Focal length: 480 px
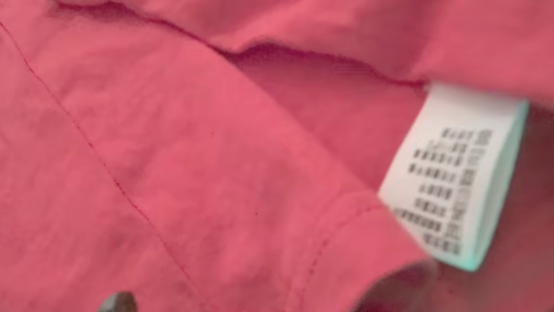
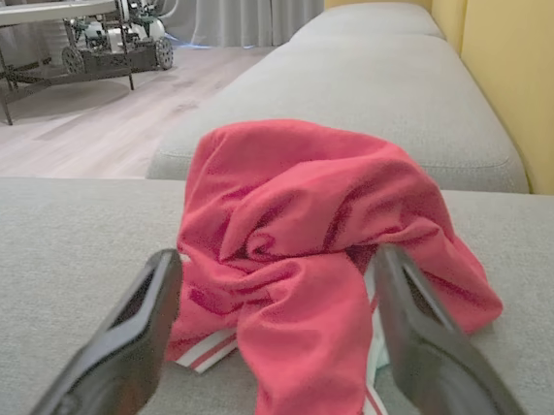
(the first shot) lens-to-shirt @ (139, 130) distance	118 millimetres
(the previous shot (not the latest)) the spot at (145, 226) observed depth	108 millimetres
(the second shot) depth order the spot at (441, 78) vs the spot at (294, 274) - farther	The spot at (441, 78)
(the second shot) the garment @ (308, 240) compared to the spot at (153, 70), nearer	The garment @ (308, 240)
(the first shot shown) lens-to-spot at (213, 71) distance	115 millimetres
